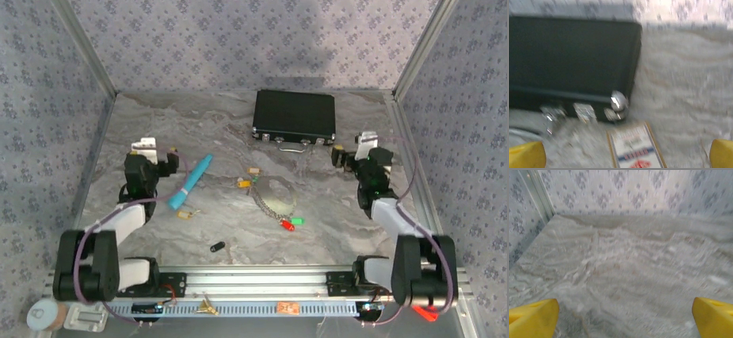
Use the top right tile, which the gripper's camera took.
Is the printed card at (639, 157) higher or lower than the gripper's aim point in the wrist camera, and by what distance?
down 10.6 cm
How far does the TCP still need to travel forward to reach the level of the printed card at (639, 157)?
approx. 9.0 cm
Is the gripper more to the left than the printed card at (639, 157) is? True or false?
true
